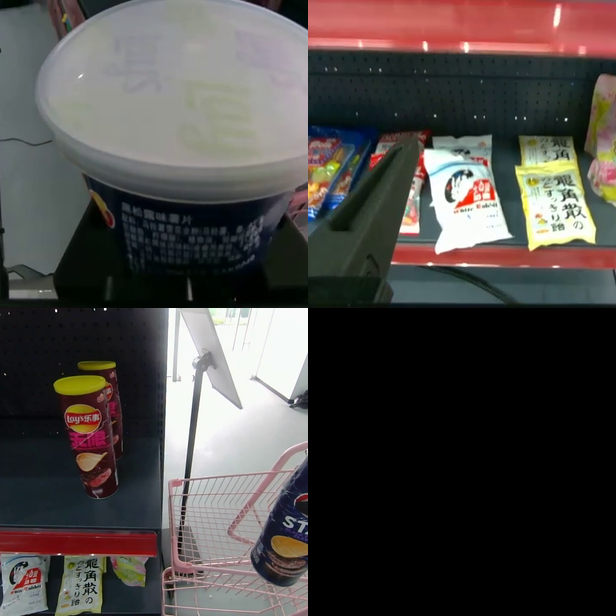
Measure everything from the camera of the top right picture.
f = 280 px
- Depth of the yellow bag located at 551,201 from the viewer?
- 49.6 cm
- What's the distance to the white bag located at 461,197 from the camera position?
- 50.5 cm
- For this image, determine the depth of the surface at 611,154.
- 46.3 cm
- Tell me by how much the surface at 605,125 is farther from the camera than the surface at 465,20.
- 24.0 cm
- How far away does the surface at 536,74 sit from the point where this was shot?
- 53.1 cm
